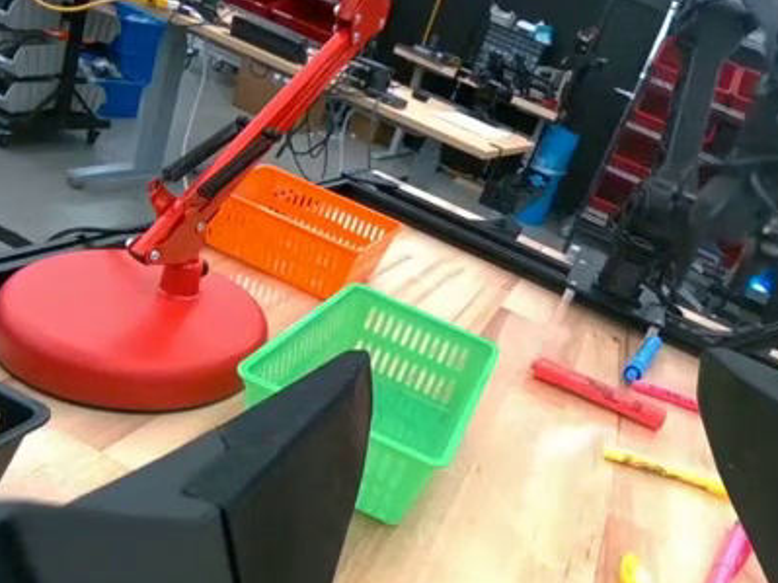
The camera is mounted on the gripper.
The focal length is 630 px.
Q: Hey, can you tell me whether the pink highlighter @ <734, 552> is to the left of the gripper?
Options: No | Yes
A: No
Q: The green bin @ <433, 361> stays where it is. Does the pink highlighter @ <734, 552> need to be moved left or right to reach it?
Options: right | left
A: left
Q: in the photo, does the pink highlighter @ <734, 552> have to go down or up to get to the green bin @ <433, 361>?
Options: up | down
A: up
